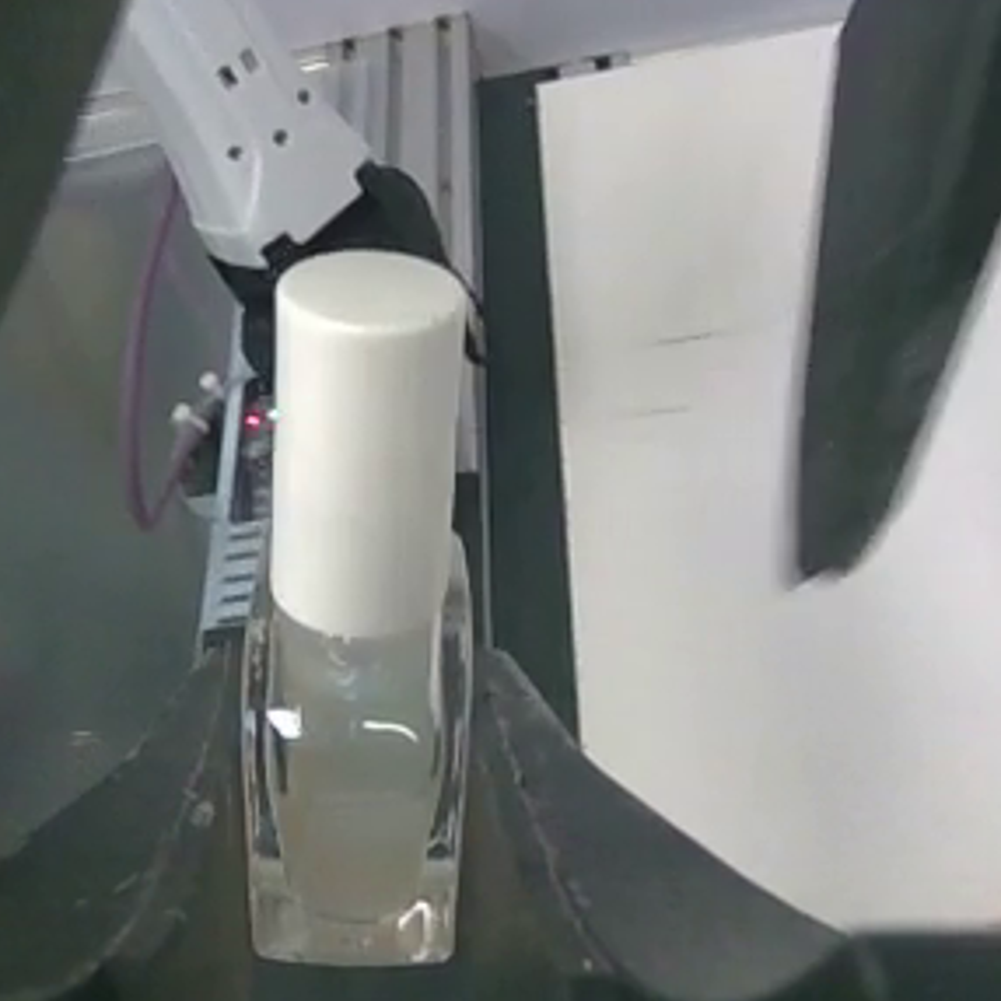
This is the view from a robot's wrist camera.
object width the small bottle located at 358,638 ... 19 mm
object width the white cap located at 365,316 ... 14 mm
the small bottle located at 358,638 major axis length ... 64 mm
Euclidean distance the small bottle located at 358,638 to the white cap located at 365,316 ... 28 mm
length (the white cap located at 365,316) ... 32 mm
